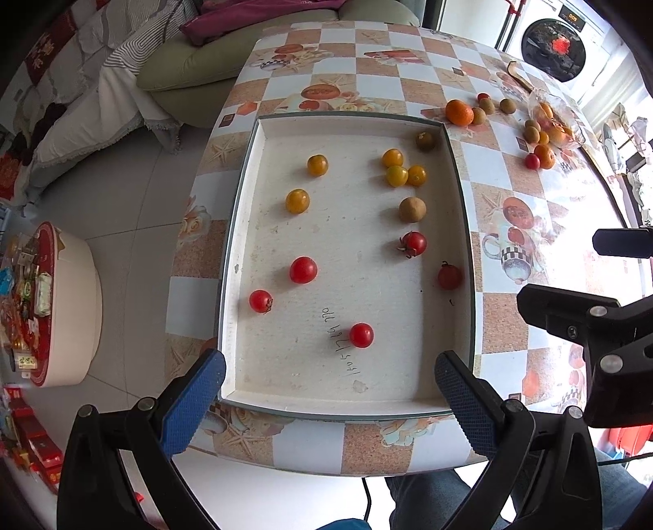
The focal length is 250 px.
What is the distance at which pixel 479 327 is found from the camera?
0.212m

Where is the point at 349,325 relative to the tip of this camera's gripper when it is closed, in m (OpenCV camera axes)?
(0.018, 0.007, 0.084)

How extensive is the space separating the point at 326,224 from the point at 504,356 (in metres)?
0.227

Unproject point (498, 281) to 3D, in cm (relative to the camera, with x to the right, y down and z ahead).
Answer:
(17.7, 0.4, 21.9)

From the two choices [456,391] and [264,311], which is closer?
[456,391]

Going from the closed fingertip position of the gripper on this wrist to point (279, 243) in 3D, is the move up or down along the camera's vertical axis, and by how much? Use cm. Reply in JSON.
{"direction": "up", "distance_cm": 6.7}

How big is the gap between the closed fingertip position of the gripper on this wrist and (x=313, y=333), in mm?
86

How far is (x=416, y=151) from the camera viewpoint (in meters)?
0.249

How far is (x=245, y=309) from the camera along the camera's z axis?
0.732 feet

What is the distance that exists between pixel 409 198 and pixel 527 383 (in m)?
0.239

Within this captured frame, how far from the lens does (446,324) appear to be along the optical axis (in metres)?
0.210

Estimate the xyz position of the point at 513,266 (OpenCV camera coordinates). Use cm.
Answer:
(20.1, -1.2, 22.1)

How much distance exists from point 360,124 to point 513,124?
0.264 m

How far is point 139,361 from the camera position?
787 millimetres

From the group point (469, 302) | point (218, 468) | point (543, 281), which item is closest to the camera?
point (469, 302)

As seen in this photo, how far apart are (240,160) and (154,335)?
0.880 metres

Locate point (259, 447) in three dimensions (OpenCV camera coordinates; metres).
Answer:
(-0.067, 0.165, 0.196)

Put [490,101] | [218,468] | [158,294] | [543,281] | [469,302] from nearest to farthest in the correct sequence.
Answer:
[469,302] < [543,281] < [490,101] < [218,468] < [158,294]

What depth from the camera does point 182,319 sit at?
22.8cm

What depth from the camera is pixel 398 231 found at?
9.02 inches

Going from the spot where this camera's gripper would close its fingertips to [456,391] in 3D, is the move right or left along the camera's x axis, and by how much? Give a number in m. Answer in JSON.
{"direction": "right", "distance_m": 0.050}

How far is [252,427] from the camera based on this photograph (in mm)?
200

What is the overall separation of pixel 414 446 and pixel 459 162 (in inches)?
12.25

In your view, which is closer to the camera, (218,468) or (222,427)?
(222,427)

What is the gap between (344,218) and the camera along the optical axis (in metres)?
0.234

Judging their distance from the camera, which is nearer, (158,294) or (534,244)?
(534,244)

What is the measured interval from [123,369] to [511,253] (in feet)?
4.309
